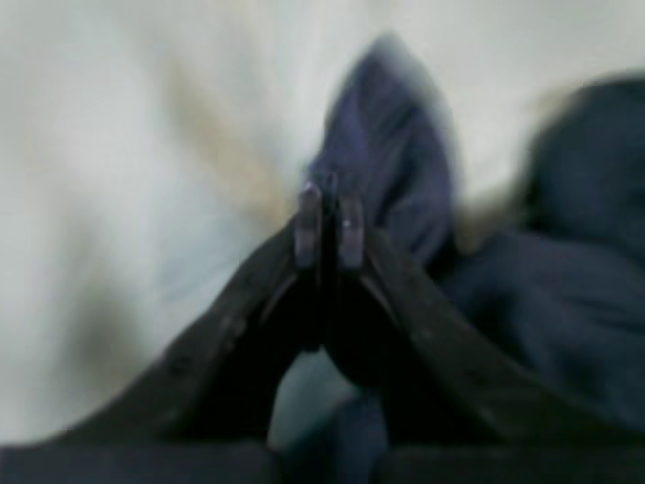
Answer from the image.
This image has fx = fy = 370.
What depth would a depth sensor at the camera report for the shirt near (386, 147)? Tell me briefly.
Approximately 12.9 cm.
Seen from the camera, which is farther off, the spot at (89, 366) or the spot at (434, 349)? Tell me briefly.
The spot at (89, 366) is farther.
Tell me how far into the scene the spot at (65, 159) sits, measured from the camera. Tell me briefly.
I'd estimate 12.6 cm.
